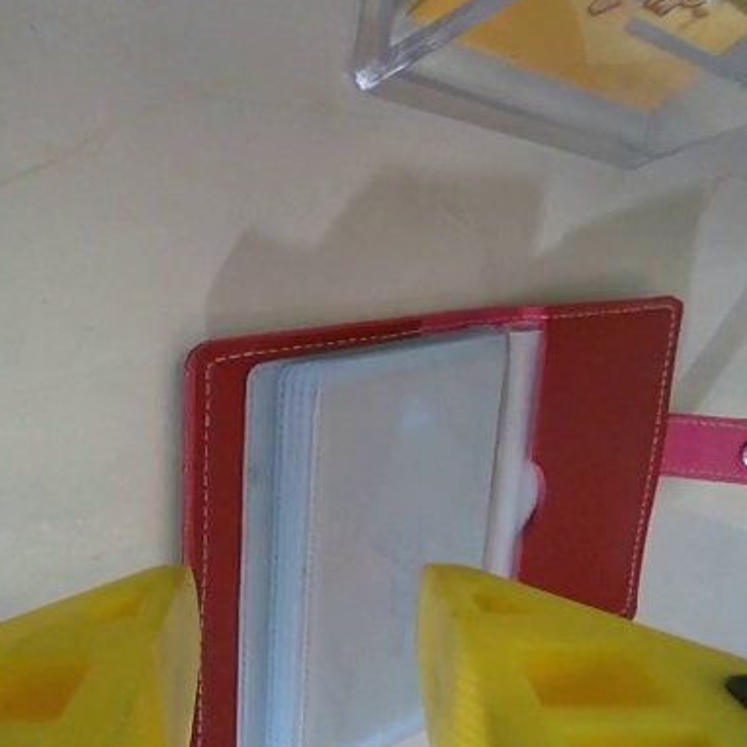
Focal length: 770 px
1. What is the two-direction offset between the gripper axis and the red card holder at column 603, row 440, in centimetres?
8.5 cm right and 5.4 cm down
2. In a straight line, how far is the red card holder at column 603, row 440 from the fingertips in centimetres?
15.1 cm
